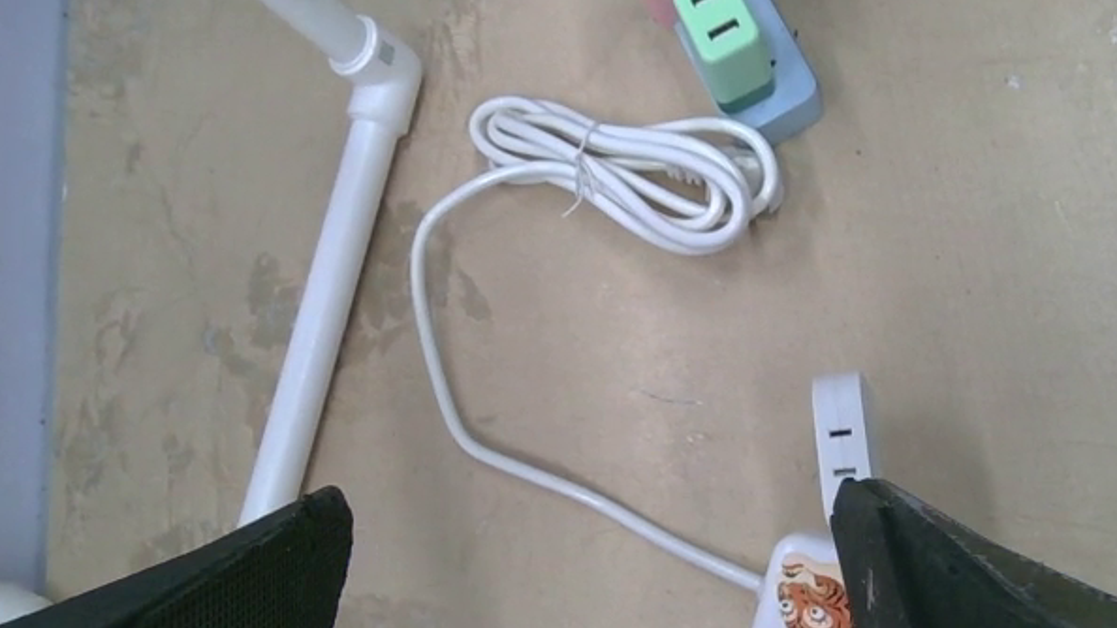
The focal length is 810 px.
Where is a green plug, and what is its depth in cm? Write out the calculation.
Location: (721, 31)
Endpoints: (696, 54), (757, 24)
Size in pixels = √((757 - 696)² + (54 - 24)²) = 68 px
Real size ≈ 2.6 cm
Distance = focal length · real size / size in pixels = 810 · 2.6 / 68 = 31.0 cm
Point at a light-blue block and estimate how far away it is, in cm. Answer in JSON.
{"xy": [786, 111], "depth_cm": 35.4}
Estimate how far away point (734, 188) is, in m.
0.33
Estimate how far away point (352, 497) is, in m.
0.43
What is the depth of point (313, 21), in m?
0.39
